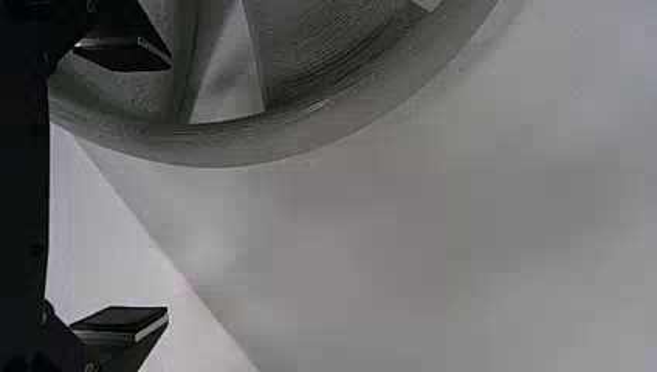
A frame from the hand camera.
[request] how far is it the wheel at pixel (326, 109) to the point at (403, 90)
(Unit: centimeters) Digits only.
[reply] 3.3
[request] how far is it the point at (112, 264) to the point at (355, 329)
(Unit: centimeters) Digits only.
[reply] 13.4
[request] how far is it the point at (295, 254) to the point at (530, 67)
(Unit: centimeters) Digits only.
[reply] 14.4
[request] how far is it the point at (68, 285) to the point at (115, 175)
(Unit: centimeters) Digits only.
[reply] 6.5
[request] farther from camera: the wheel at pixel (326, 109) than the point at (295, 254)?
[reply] No.
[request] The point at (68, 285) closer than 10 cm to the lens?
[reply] No.
